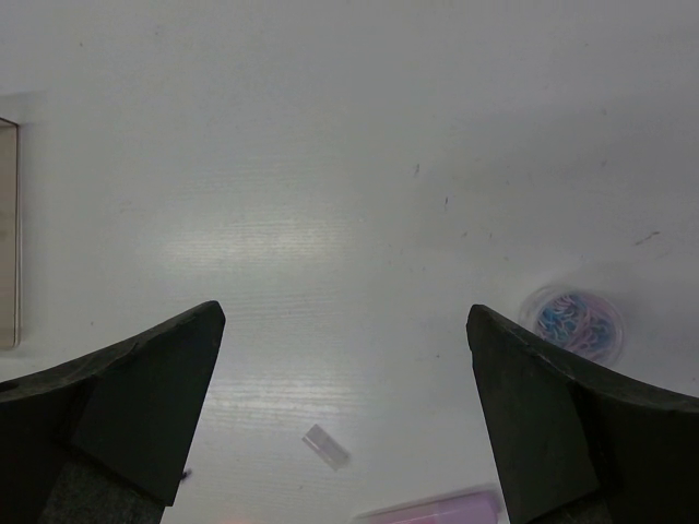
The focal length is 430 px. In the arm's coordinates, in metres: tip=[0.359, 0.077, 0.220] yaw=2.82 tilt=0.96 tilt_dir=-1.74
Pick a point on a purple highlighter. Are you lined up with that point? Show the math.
Purple highlighter: at (476, 508)
Going straight down, the gripper lands at: (409, 298)
Gap right in the picture ≈ 0.051 m
Gap up in the picture ≈ -0.159 m
Picture right, in the arm's axes = (cos(yaw), sin(yaw)) = (cos(2.82), sin(2.82)) = (-0.949, 0.316)
Picture up, in the arm's axes = (-sin(yaw), cos(yaw)) = (-0.316, -0.949)
Move = gap right × picture right + gap up × picture up = 0.051 × (-0.949, 0.316) + (-0.159) × (-0.316, -0.949) = (0.002, 0.167) m
Goal = tip + move = (0.359, 0.077) + (0.002, 0.167) = (0.361, 0.244) m
Length of the move = √(0.002² + 0.167²) = 0.167 m
Lined up (within 0.02 m)? 0.167 ≥ 0.02, so no
